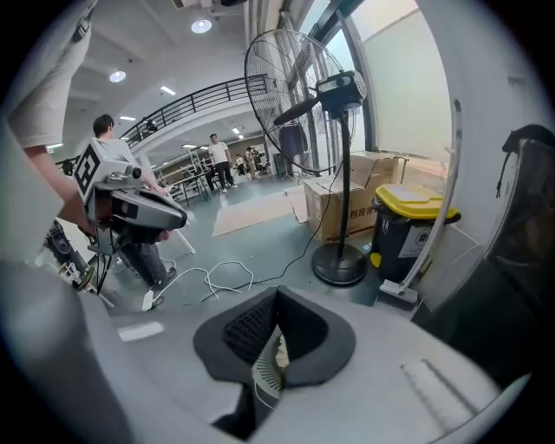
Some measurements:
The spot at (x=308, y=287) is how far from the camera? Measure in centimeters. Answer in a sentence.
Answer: The spot at (x=308, y=287) appears at a camera distance of 79 centimetres.
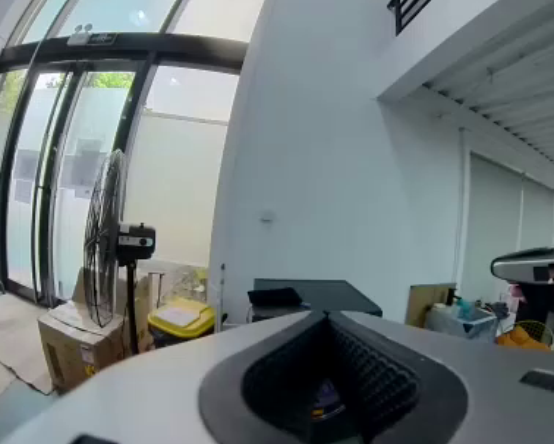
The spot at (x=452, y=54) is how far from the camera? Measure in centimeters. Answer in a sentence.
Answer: The spot at (x=452, y=54) appears at a camera distance of 86 centimetres.
